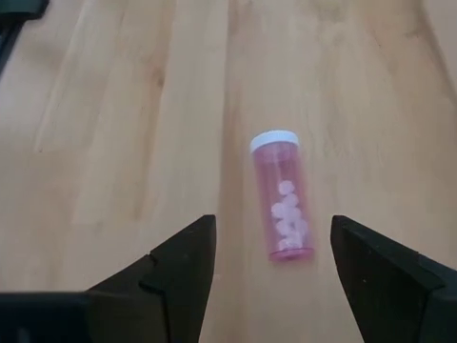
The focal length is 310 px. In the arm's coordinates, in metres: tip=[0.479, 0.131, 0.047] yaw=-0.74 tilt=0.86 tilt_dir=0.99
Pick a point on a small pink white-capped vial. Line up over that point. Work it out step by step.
Small pink white-capped vial: pixel (274, 146)
Going straight down, the gripper lands at: (290, 255)
Offset right in the image ~ -0.004 m
Offset up in the image ~ 0.053 m
Image right, in the arm's axes = (cos(yaw), sin(yaw)) = (cos(-0.74), sin(-0.74)) = (0.738, -0.674)
Image up, in the arm's axes = (-sin(yaw), cos(yaw)) = (0.674, 0.738)
Move = offset right * image right + offset up * image up = -0.004 * (0.738, -0.674) + 0.053 * (0.674, 0.738) = (0.033, 0.042) m
Target = tip + move = (0.479, 0.131) + (0.033, 0.042) = (0.512, 0.173) m
Length of the move = sqrt(0.033**2 + 0.042**2) = 0.053 m
Lined up to begin with (within 0.02 m)? 0.053 >= 0.02, so no
